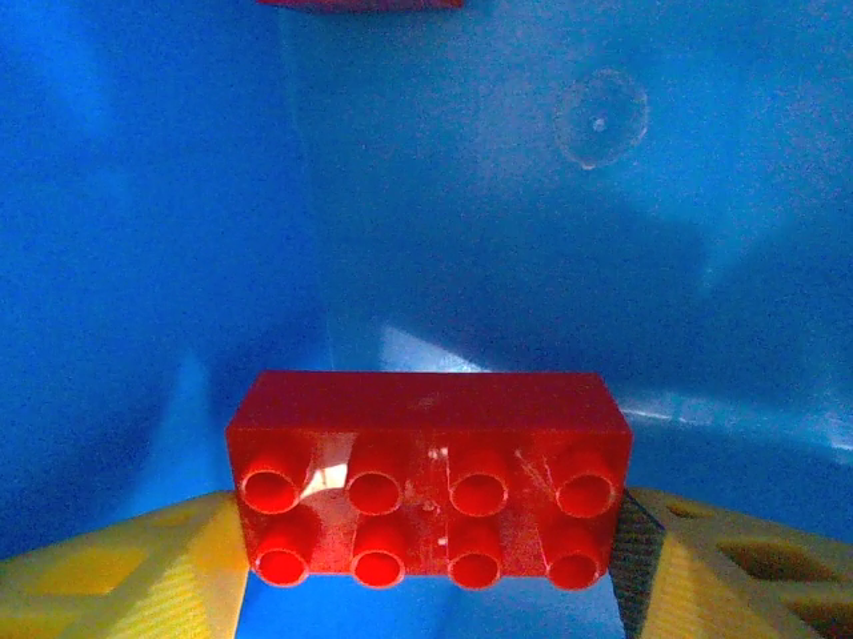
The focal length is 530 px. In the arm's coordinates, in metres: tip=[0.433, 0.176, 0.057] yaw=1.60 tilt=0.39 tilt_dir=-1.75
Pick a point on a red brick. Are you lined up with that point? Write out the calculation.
Red brick: pixel (427, 453)
Going straight down, the gripper lands at: (428, 518)
Gap right in the image ≈ 0.000 m
Gap up in the image ≈ 0.017 m
Image right, in the arm's axes = (cos(yaw), sin(yaw)) = (cos(1.60), sin(1.60)) = (-0.029, 1.000)
Image up, in the arm's axes = (-sin(yaw), cos(yaw)) = (-1.000, -0.029)
Move = gap right * image right + gap up * image up = 0.000 * (-0.029, 1.000) + 0.017 * (-1.000, -0.029) = (-0.017, 0.000) m
New position = tip + move = (0.433, 0.176) + (-0.017, 0.000) = (0.416, 0.176) m
Distance to move = sqrt((-0.017)^2 + 0.000^2) = 0.017 m
Lined up (within 0.02 m)? 0.017 < 0.02, so yes
